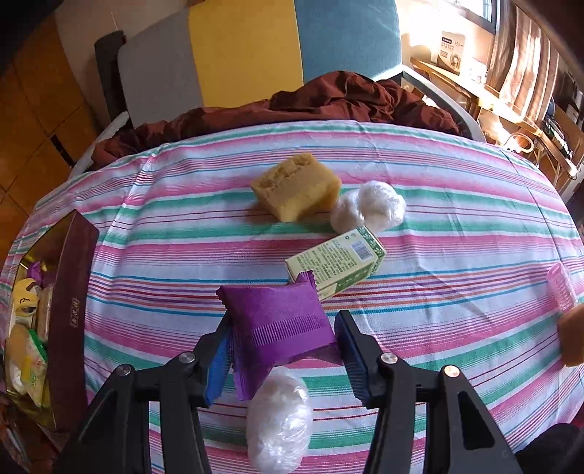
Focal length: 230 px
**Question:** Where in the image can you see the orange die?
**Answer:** Not visible

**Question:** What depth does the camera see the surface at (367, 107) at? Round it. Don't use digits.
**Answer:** Sixteen inches

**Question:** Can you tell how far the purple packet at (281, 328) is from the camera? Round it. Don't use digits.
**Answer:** Four inches

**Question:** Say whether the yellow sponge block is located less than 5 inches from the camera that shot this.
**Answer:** No

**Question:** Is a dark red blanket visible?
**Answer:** Yes

